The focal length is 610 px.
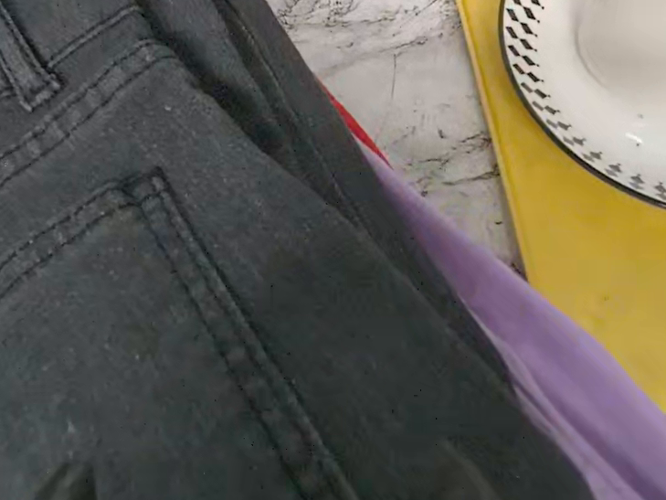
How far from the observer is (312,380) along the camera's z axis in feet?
0.460

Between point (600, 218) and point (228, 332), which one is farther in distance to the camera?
point (600, 218)

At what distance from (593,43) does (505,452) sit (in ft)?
0.911

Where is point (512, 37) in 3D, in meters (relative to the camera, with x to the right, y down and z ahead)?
(0.099, -0.112, 0.345)

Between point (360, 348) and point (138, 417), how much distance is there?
0.051 meters

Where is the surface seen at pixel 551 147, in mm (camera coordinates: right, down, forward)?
(121, -56, 358)

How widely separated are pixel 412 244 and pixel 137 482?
0.087 m

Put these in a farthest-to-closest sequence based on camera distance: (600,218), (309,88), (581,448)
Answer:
(600,218), (309,88), (581,448)

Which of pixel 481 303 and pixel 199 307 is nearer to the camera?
pixel 199 307

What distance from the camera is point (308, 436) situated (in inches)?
5.32

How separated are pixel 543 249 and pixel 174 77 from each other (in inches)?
9.20

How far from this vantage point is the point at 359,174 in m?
0.179

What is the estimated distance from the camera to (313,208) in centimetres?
15.3

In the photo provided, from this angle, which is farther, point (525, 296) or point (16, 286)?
point (525, 296)

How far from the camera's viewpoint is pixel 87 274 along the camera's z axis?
0.152 m

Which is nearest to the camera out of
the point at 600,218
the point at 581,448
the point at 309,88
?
the point at 581,448

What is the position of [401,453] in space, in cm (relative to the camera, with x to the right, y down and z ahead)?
(1.3, 3.7, 13.3)

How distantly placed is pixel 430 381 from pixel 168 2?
0.446 feet

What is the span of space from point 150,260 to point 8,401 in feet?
0.146

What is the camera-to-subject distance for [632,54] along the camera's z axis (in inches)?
12.61

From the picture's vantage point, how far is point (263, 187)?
0.156 m

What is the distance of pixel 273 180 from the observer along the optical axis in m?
0.156

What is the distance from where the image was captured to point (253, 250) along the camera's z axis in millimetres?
152
